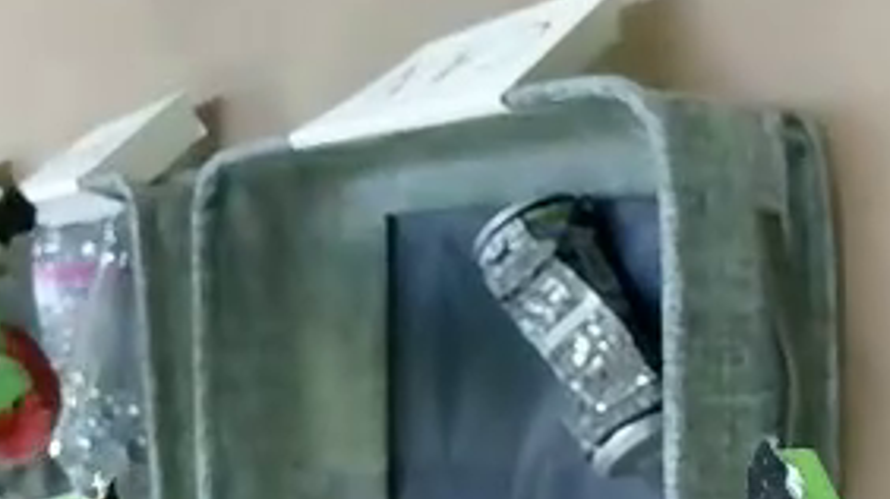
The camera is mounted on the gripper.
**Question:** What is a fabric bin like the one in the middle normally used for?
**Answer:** Storing and sorting small items

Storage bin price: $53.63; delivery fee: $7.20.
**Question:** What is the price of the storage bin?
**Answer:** $53.63

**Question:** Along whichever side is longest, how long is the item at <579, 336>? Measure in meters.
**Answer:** 0.116

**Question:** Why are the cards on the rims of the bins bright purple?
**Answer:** The cards on the rims are not purple; they are white.

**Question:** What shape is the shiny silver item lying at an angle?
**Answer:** It is long and roughly cylindrical, with rounded ends.

